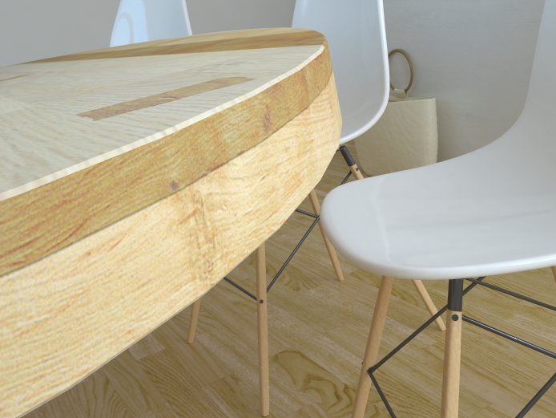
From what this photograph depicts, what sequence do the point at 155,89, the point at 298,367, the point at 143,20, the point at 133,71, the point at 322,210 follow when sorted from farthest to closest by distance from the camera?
the point at 143,20 > the point at 298,367 > the point at 322,210 > the point at 133,71 > the point at 155,89

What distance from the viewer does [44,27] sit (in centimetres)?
433

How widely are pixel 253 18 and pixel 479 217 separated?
14.1 feet

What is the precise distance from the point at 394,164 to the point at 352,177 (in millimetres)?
277

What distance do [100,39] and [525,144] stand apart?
12.8 ft

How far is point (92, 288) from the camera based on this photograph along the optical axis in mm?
237

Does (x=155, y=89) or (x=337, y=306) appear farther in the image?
(x=337, y=306)

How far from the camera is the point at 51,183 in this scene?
0.73 feet

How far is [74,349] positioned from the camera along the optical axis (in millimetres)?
232

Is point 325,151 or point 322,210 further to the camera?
point 322,210

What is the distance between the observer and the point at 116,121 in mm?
316

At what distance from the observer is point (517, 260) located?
703 millimetres

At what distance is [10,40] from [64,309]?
14.6 feet

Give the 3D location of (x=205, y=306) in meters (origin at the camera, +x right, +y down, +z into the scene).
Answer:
(-0.20, 0.26, 1.95)

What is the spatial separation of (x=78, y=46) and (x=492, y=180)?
3.92m

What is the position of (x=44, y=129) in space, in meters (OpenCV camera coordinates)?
(-0.11, -0.04, 0.34)

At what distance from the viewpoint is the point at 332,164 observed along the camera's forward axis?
3144 mm

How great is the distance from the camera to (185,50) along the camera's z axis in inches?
31.5

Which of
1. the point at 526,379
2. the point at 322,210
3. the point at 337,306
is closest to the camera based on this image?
the point at 322,210

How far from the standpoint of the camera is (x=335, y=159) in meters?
3.22

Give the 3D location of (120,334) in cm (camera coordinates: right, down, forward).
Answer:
(-5, 4, 25)

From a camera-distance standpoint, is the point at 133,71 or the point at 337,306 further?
the point at 337,306

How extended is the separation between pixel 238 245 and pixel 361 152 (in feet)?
8.34
